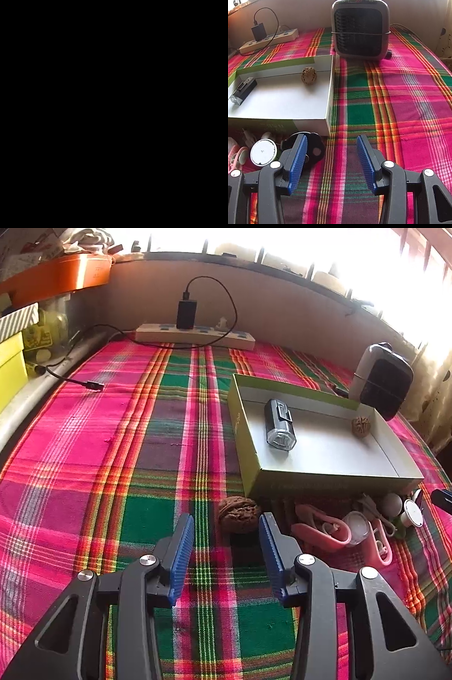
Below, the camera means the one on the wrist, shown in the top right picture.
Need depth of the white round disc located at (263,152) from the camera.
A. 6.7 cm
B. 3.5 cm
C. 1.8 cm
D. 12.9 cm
D. 12.9 cm
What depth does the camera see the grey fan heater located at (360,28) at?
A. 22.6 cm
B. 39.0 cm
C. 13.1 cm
A. 22.6 cm
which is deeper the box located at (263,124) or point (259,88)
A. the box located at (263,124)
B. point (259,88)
B. point (259,88)
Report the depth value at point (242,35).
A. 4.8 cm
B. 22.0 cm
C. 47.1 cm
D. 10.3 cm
C. 47.1 cm
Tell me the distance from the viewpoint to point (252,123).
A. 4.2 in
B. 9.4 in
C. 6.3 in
C. 6.3 in
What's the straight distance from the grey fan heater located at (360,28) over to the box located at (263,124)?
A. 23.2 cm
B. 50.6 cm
A. 23.2 cm
